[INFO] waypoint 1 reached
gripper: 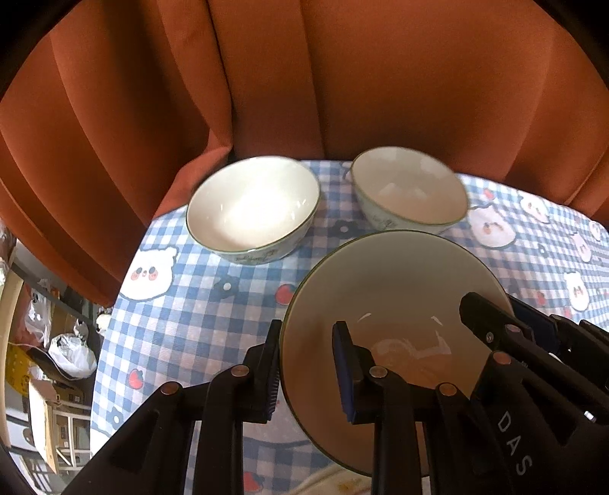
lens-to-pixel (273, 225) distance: 9.9 in
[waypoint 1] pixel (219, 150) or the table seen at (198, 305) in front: the table seen at (198, 305)
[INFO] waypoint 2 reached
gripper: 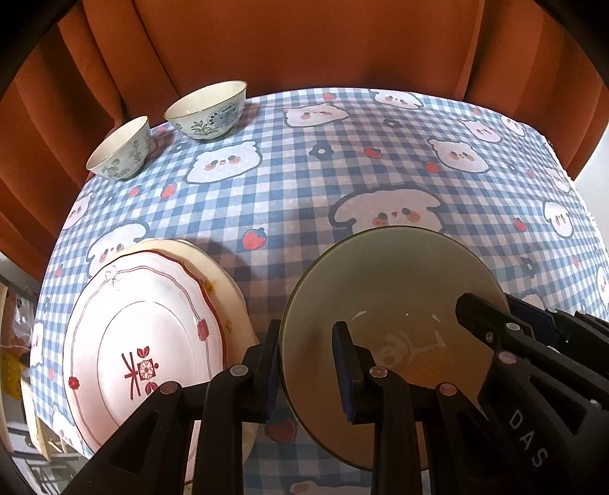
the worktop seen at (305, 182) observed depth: 9.4 in
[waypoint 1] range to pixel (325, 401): 4.2 in
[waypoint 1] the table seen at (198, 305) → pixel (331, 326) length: 6.1 in
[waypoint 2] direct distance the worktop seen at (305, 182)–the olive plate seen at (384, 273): 5.9 in
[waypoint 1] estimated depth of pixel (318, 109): 10.0 in
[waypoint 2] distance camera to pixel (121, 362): 5.3 in
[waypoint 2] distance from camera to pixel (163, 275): 5.6 in
